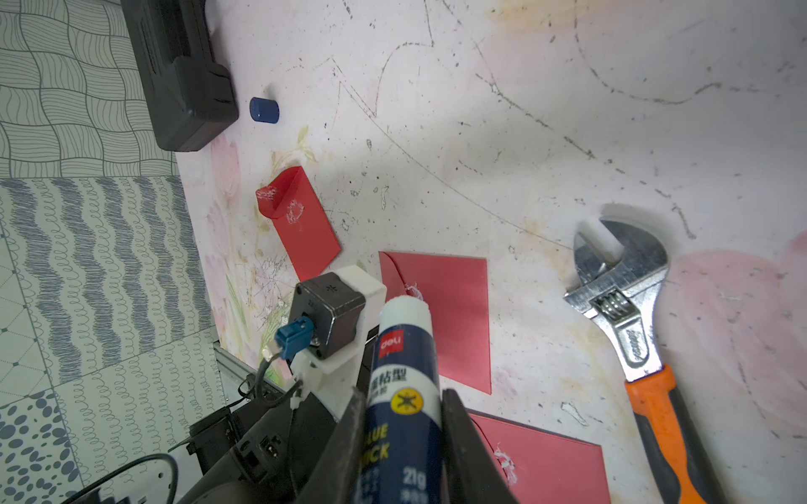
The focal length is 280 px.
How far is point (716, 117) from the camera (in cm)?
13.2
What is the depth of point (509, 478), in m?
0.240
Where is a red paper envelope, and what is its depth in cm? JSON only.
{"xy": [447, 279], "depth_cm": 24.2}
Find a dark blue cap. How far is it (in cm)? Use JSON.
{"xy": [265, 111], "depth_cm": 33.5}
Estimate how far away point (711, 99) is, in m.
0.131
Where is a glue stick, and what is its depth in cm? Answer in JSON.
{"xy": [402, 457], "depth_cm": 6.8}
